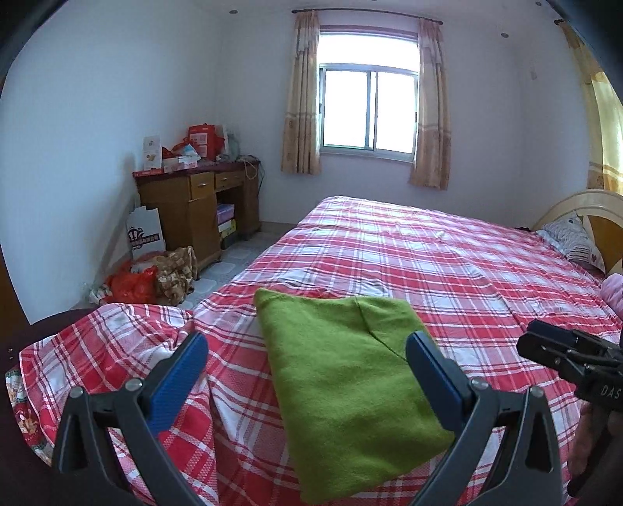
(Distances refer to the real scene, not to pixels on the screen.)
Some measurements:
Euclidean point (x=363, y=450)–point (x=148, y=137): 182.8cm
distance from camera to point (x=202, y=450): 15.7cm
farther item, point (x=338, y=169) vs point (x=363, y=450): point (x=338, y=169)
